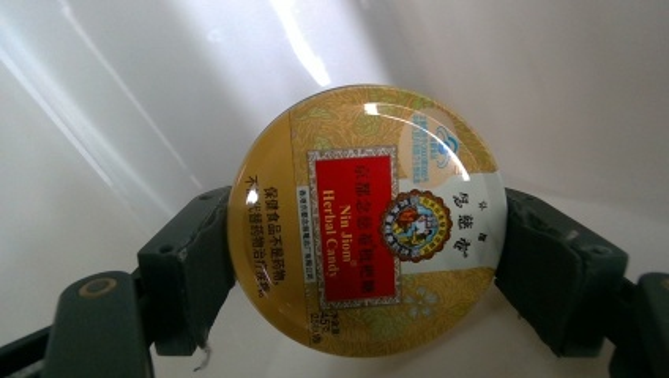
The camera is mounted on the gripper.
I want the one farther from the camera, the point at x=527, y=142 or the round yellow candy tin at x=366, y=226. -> point at x=527, y=142
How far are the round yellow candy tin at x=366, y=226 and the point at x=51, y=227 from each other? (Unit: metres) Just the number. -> 0.153
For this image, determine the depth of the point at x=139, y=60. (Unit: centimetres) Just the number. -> 14.5
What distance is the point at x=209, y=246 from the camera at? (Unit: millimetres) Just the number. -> 77
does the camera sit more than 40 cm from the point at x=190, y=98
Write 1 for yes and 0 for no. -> 0
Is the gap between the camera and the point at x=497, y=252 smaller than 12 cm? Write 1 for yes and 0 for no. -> 1
